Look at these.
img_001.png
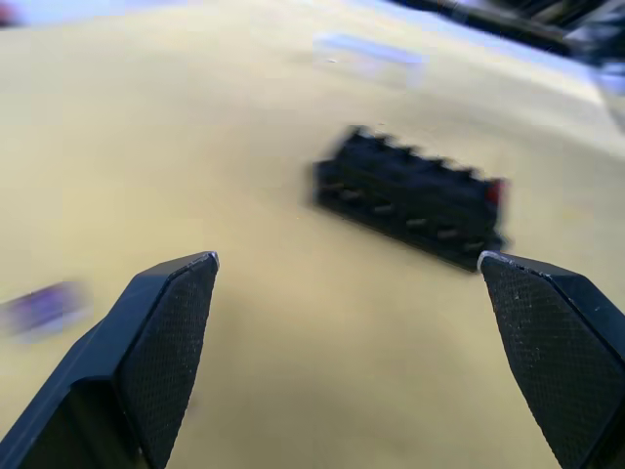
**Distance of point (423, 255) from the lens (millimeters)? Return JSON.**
{"estimate_mm": 201}

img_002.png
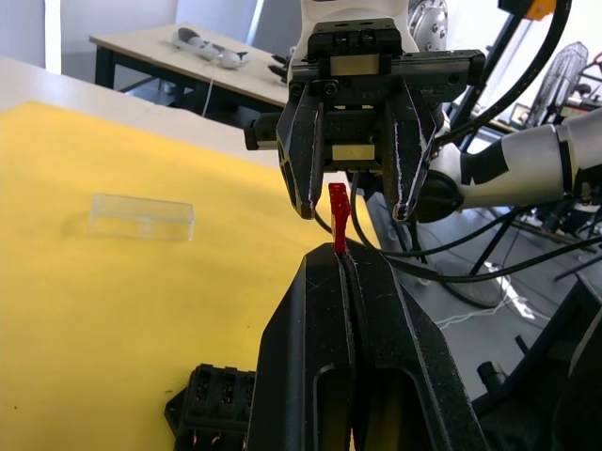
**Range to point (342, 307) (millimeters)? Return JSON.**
{"estimate_mm": 66}

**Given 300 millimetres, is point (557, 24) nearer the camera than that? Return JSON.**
{"estimate": true}

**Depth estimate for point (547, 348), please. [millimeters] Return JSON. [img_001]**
{"estimate_mm": 74}

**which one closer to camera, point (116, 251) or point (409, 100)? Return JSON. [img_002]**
{"estimate": "point (409, 100)"}

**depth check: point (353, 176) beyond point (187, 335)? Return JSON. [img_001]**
{"estimate": true}

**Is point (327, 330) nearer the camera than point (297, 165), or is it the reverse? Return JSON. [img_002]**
{"estimate": "point (327, 330)"}

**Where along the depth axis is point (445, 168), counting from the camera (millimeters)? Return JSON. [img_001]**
{"estimate_mm": 205}

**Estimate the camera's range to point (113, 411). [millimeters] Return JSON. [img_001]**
{"estimate_mm": 57}

